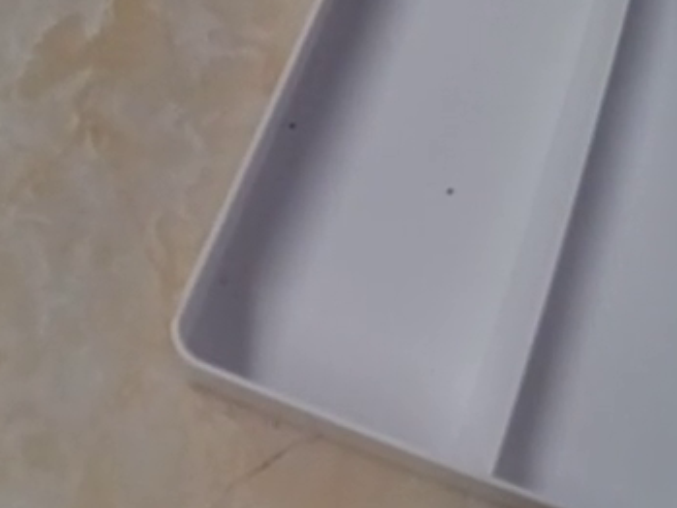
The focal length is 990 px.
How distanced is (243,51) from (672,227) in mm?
137

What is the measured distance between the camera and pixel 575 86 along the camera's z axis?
293 mm

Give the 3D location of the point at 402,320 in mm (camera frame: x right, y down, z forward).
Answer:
(17, 18, 266)

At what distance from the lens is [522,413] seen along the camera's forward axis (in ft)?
0.869

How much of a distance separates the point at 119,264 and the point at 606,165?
144mm

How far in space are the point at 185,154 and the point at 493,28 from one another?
0.101m

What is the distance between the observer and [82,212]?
10.35 inches

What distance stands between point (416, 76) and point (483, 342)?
8.0 cm

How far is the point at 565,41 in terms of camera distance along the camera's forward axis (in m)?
0.297

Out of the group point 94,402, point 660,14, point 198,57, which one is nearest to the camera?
point 94,402

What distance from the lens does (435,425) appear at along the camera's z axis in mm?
260

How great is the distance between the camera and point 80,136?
26.8cm

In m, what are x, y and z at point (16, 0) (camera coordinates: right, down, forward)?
(-0.095, -0.074, 0.276)

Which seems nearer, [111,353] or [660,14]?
[111,353]

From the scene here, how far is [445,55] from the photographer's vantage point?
0.289 meters

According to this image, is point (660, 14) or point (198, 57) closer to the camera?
point (198, 57)

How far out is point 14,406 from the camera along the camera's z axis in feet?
0.810

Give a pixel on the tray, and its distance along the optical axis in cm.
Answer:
(569, 198), 28.3 cm
